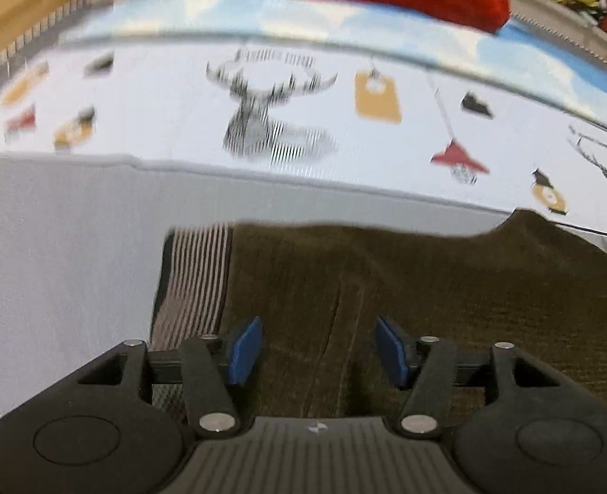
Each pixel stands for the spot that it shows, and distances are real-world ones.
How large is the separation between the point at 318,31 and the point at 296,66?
0.476ft

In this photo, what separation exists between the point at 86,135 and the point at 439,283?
387 mm

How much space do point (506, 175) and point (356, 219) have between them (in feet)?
0.695

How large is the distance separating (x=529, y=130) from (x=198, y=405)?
1.808 ft

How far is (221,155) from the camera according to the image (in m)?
0.317

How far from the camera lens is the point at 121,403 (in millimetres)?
62

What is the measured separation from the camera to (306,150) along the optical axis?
1.086 feet

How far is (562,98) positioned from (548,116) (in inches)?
5.28

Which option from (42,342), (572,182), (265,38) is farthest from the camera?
(265,38)

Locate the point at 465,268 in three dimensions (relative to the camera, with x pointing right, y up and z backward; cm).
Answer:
(12.0, -1.7, -23.6)

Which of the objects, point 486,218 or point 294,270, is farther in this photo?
point 486,218

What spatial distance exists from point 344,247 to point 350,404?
0.099 metres

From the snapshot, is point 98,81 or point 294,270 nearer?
point 294,270

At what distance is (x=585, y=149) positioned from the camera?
1.394ft

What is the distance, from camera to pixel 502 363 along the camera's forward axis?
0.078m

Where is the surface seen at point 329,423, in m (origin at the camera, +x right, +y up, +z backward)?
(0.005, -0.035, -0.062)

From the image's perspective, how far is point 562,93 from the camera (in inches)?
21.01

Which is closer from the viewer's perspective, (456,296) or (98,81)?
(456,296)

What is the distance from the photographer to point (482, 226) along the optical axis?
29.6 centimetres

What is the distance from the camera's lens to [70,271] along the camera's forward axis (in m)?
0.230

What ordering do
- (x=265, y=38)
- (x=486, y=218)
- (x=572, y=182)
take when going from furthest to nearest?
(x=265, y=38) → (x=572, y=182) → (x=486, y=218)

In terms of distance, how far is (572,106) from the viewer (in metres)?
0.501

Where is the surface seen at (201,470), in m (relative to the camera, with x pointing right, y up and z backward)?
(-0.018, -0.038, -0.048)
